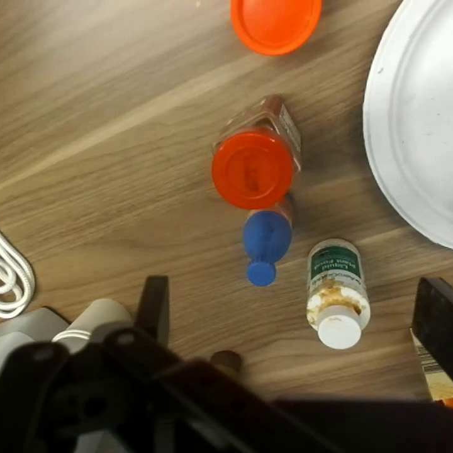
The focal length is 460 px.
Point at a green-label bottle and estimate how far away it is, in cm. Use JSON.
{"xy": [337, 283], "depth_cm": 30.7}
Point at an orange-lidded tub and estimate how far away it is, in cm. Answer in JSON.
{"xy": [277, 22], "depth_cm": 26.5}
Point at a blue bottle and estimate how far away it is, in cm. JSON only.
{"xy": [267, 235], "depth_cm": 29.4}
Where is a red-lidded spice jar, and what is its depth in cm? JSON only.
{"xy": [251, 169], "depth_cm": 24.7}
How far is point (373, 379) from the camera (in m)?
0.419
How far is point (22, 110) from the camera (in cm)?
37.8
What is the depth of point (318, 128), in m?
0.336
